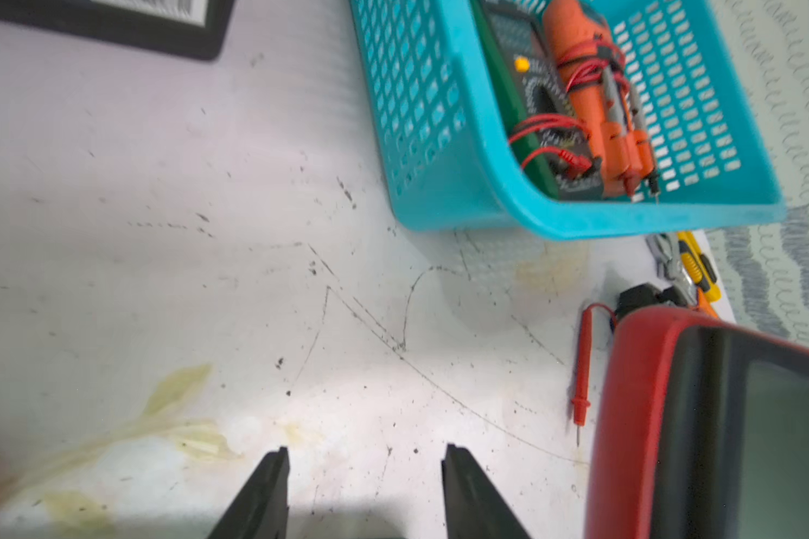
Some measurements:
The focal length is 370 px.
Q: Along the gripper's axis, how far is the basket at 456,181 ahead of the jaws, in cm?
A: roughly 9.7 cm
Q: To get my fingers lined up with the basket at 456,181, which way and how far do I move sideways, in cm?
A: 3.9 cm right
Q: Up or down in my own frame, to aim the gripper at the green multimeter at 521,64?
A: up
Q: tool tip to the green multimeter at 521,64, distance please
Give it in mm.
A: roughly 290 mm
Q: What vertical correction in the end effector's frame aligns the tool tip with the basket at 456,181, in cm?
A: 4.6 cm up
